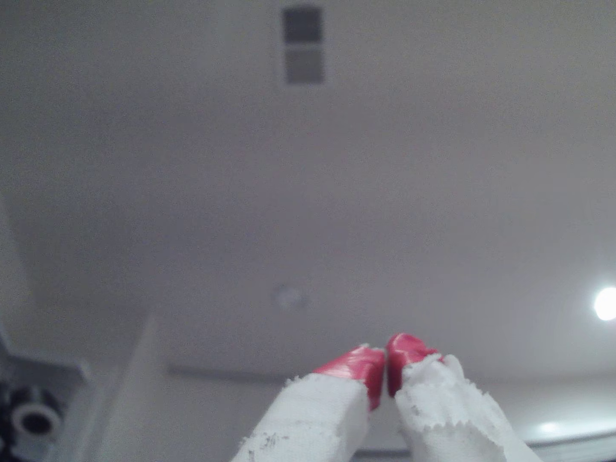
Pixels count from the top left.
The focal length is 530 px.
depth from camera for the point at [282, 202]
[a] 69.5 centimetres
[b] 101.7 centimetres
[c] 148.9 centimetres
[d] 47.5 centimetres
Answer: [b]
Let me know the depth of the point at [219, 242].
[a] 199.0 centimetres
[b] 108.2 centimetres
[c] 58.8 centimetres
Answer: [b]
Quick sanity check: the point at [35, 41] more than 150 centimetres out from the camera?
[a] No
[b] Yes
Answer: [a]
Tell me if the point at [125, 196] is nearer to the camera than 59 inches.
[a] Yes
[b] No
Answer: [a]
